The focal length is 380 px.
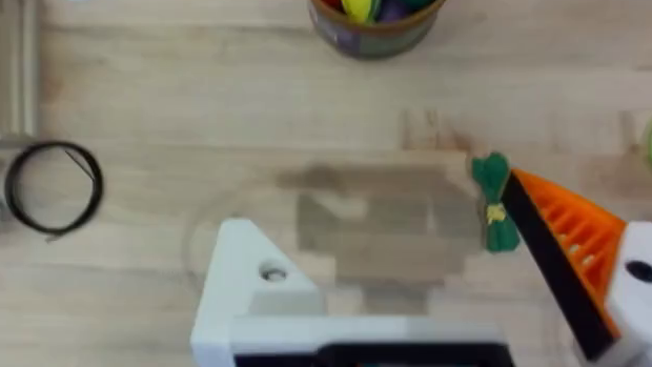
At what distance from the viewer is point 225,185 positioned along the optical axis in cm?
42.2

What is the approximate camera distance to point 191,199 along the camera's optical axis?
0.422m

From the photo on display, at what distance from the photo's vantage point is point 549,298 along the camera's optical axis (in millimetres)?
389

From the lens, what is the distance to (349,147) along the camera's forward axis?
1.392 ft

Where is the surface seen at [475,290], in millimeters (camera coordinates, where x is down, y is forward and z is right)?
(110, 393, 154)

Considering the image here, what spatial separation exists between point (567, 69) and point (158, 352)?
53.9 centimetres

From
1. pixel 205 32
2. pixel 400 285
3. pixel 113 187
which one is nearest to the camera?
pixel 400 285

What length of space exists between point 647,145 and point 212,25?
50.3 centimetres

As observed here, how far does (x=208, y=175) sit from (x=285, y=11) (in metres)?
0.218

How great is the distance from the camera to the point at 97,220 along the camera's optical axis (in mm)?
423

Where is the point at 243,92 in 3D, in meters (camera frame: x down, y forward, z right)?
(-0.106, 0.443, -0.096)

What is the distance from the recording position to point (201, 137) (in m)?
0.434

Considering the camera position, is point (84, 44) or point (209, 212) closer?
point (209, 212)

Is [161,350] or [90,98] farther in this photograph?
[90,98]

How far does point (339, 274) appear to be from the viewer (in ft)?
1.317

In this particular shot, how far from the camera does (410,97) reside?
0.433 m

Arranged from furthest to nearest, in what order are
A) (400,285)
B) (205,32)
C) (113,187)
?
1. (205,32)
2. (113,187)
3. (400,285)

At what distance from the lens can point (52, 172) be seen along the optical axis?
434 mm

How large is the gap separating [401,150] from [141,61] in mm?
325

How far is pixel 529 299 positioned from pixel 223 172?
34.7 centimetres

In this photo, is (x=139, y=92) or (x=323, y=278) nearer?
(x=323, y=278)

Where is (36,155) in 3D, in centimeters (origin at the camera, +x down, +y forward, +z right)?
(-3.2, 43.6, -33.2)

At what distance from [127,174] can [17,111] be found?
135 mm
